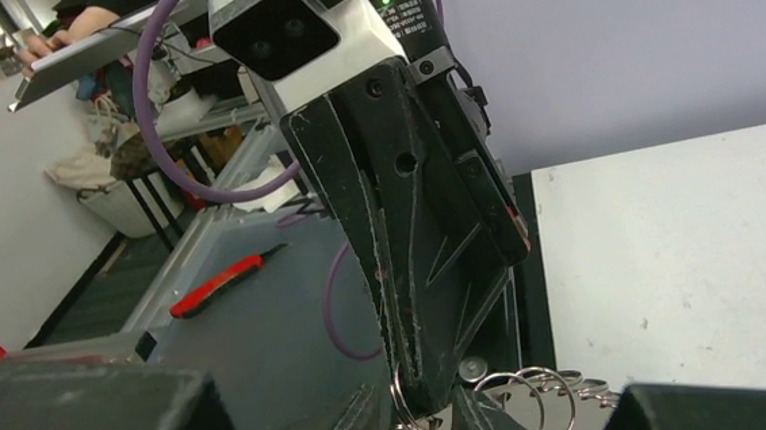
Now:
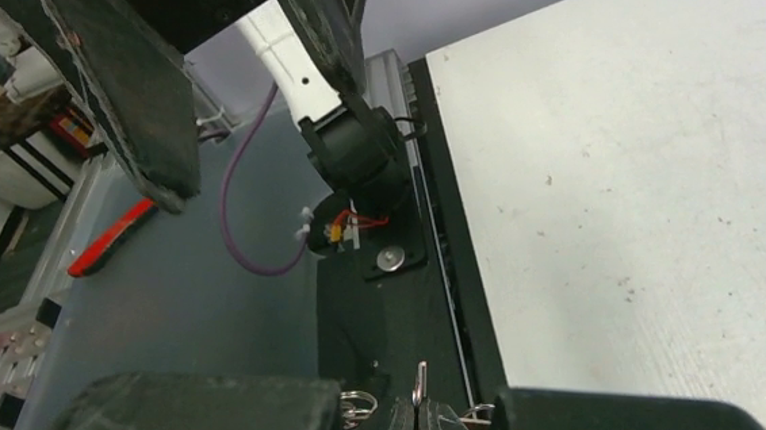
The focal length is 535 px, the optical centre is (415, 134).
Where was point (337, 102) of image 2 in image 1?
hidden
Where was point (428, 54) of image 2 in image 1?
[534, 171]
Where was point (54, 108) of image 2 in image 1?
[178, 153]
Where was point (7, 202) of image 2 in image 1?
[112, 226]
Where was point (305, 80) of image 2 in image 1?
hidden
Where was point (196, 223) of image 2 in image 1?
[290, 291]
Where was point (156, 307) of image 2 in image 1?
[240, 364]
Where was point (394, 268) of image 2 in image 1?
[475, 380]
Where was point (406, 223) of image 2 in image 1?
[492, 336]
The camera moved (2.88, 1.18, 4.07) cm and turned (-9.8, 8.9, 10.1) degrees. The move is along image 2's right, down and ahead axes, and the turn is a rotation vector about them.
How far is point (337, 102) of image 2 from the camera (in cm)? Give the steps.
Match in image 1: hidden, so can't triangulate
Estimated depth ~ 49.1 cm
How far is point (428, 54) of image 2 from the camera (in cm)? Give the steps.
Match in image 1: (534, 171)
Lens distortion: small
Without the rotation = (534, 171) rotated by (9.8, -8.9, -10.1) degrees = (446, 66)
Parallax in x = 446 - 428 = 18 px
Pixels from centre = 446 - 415 = 31 px
Depth = (focal length * move right - pixels from centre * move ahead) / parallax = (535 * 2.88 - 31 * 4.07) / 18 = (1540.8 - 126.17) / 18 = 1414.63 / 18 = 78.6 cm
